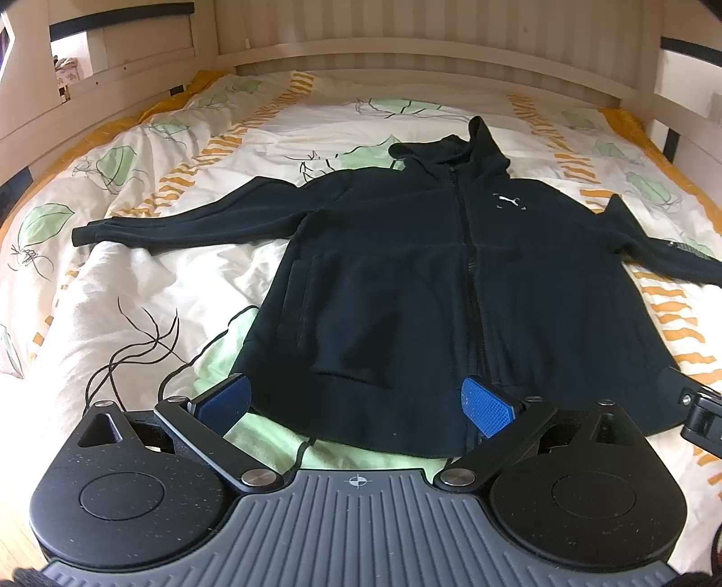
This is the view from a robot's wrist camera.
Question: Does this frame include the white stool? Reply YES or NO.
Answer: NO

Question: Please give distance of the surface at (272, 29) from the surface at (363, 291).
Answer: 1391mm

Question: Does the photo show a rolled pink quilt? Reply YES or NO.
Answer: NO

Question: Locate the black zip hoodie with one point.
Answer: (406, 280)

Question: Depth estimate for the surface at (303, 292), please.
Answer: 325mm

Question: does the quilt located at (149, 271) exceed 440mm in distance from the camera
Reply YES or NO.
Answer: NO

